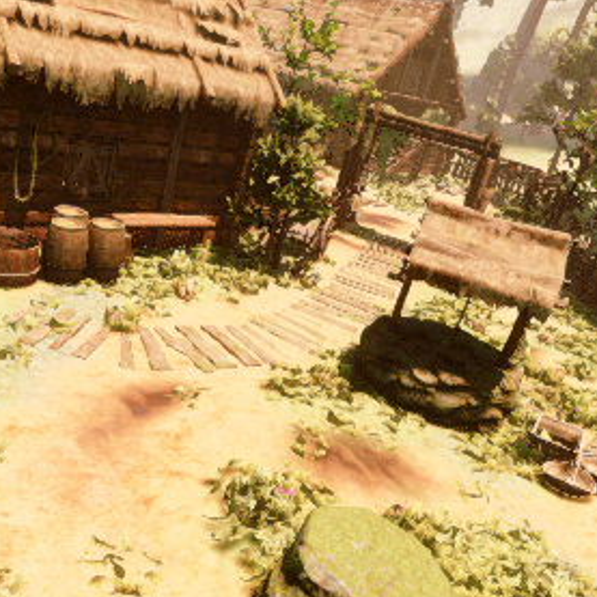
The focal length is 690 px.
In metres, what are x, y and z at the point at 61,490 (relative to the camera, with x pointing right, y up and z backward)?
(-2.53, -2.05, -6.87)

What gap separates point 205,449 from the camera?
27.0ft

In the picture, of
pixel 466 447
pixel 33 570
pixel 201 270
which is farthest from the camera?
pixel 201 270

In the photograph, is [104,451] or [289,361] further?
[289,361]

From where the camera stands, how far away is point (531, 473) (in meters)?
9.86

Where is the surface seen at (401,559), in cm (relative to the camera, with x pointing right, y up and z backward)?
(88, -232, -599)

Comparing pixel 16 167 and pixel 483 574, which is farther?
pixel 16 167

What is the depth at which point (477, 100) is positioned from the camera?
72.2m

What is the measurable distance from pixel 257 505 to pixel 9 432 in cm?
303

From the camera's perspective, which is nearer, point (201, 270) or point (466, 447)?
point (466, 447)

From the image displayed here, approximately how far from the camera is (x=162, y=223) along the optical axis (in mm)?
14161

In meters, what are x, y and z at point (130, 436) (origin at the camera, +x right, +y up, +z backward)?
(-2.10, -1.73, -8.18)

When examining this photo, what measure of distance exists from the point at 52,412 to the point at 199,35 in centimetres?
943

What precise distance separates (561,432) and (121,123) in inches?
380

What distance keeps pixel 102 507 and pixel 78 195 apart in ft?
27.3

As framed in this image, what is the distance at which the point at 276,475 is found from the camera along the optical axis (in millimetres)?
7866

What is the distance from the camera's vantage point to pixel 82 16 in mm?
12516

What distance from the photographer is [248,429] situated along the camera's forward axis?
875cm

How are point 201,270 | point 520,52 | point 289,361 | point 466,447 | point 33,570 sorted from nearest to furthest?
point 33,570, point 466,447, point 289,361, point 201,270, point 520,52

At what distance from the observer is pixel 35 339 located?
9771 millimetres

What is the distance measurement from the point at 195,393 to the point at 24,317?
123 inches

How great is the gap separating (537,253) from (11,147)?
29.5 ft

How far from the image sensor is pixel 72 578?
5787 mm
